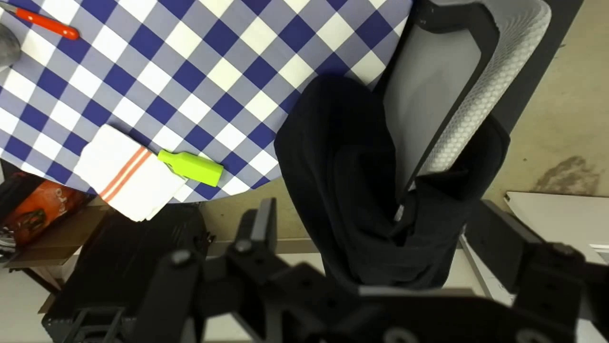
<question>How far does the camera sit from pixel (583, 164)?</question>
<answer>The depth is 156.8 cm.</answer>
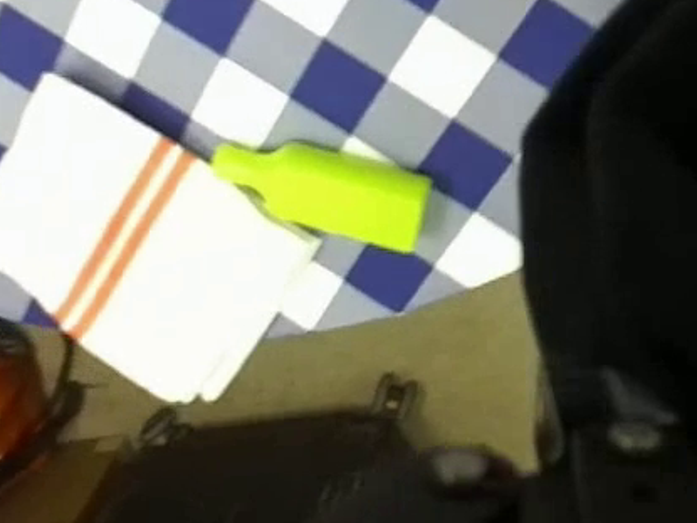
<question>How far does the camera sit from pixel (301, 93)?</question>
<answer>The depth is 66.7 cm.</answer>
